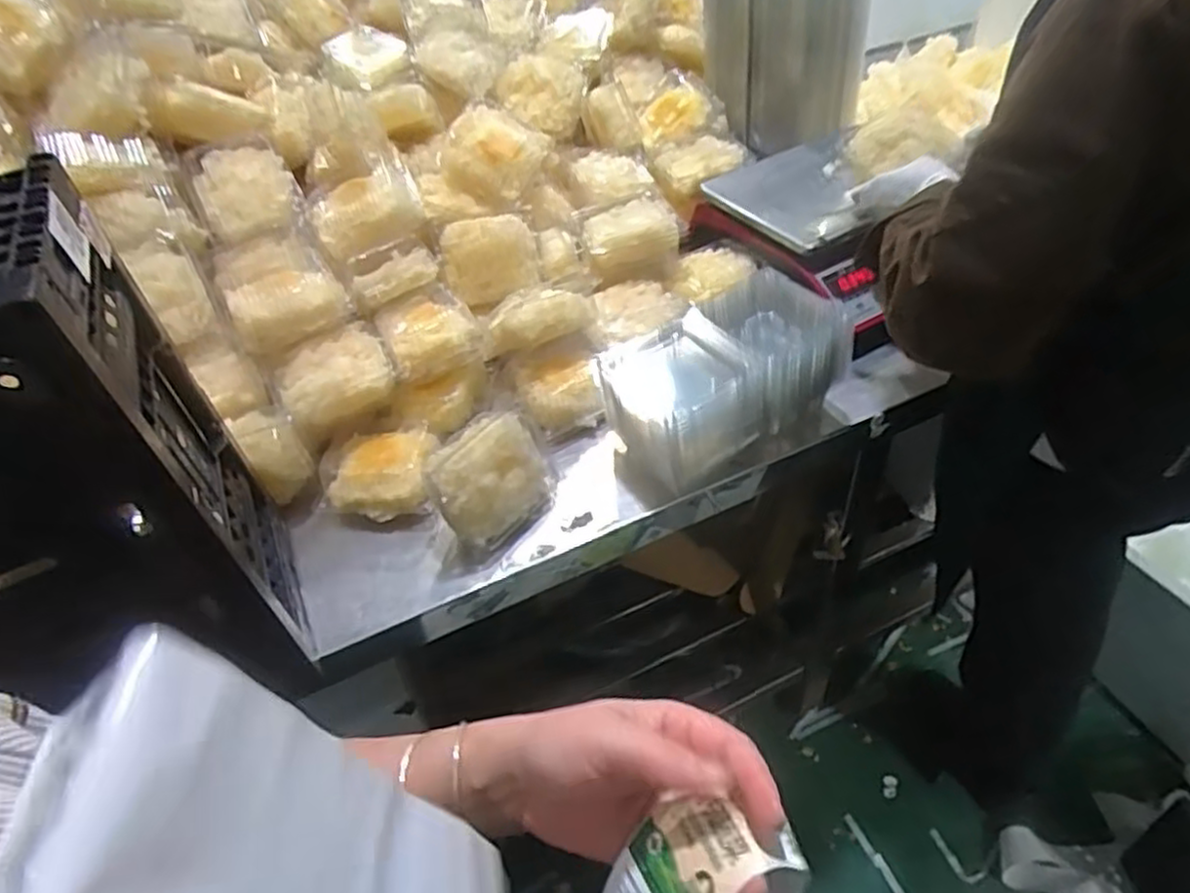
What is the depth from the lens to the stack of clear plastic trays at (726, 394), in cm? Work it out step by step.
Edges: (617, 434), (846, 307)
Actual size across the line of sight ≈ 27.8 cm
Apparent size = √((846 - 617)² + (434 - 307)²) = 262 px
Focal length ≈ 730 px
Distance = focal length × actual size / apparent size = 730 × 27.8 / 262 = 77.5 cm
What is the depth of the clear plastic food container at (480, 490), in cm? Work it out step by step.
Edges: (441, 516), (540, 448)
Actual size across the line of sight ≈ 11.8 cm
Apparent size = √((540 - 441)² + (516 - 448)²) = 120 px
Distance = focal length × actual size / apparent size = 730 × 11.8 / 120 = 71.8 cm
